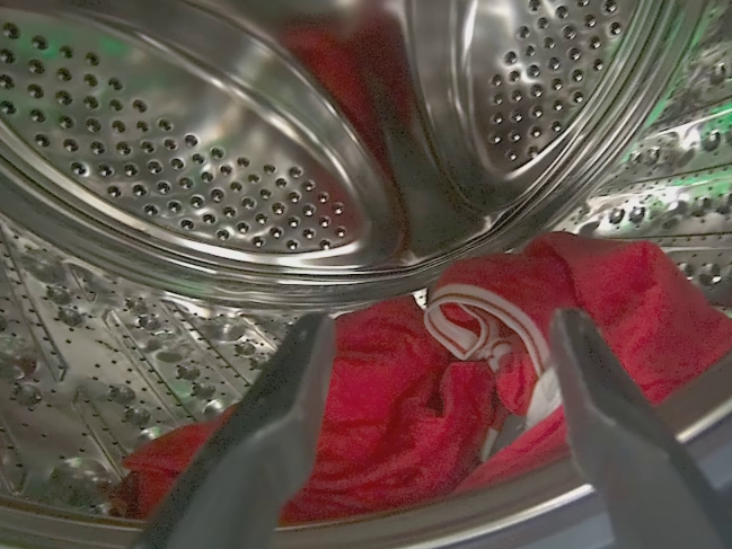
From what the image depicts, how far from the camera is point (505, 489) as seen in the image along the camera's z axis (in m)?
0.216

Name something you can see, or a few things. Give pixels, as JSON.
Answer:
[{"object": "steel drum", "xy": [128, 164]}, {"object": "clothes", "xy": [389, 434]}]

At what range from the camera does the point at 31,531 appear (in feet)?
0.543

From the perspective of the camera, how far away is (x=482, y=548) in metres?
0.197

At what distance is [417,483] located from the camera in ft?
0.782

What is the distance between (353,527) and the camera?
21.6 cm
